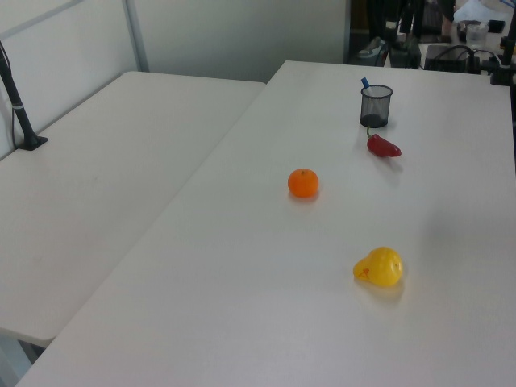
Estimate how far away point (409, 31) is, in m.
1.006
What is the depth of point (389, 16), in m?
0.903
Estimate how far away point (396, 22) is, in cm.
92.3
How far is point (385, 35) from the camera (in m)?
0.938
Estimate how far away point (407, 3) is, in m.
0.916
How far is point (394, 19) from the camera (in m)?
0.911
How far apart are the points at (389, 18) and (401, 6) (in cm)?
3.5
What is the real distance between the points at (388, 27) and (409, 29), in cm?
10.1
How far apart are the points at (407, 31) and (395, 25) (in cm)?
9.7
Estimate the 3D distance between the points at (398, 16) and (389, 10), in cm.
2.4
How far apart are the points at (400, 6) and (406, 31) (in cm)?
10.4
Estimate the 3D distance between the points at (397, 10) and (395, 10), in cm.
0.3
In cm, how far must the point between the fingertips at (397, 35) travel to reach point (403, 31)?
4.3
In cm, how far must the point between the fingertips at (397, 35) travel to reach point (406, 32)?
4.3
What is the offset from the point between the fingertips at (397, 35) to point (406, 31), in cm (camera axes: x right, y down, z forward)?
2.6, -1.9, 2.9
